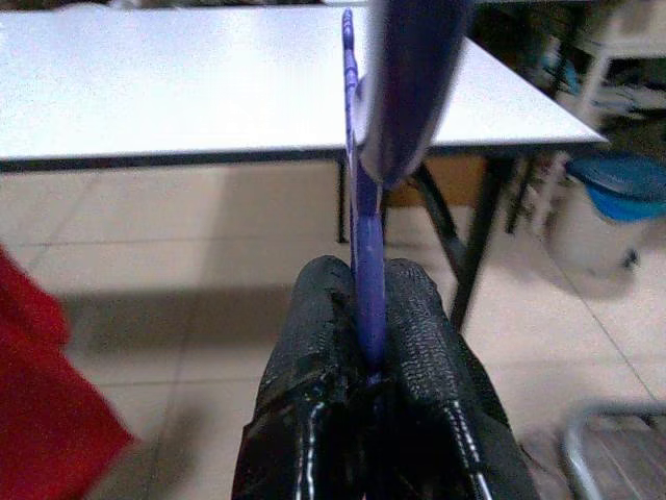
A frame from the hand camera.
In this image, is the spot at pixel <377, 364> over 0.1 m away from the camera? No.
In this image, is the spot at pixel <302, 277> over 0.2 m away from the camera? No.
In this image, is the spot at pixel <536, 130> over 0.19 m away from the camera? Yes.
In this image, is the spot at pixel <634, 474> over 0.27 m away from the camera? Yes.
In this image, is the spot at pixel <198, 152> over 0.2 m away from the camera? Yes.
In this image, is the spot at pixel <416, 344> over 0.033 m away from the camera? Yes.
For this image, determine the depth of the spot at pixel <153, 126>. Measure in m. ~0.401 m.
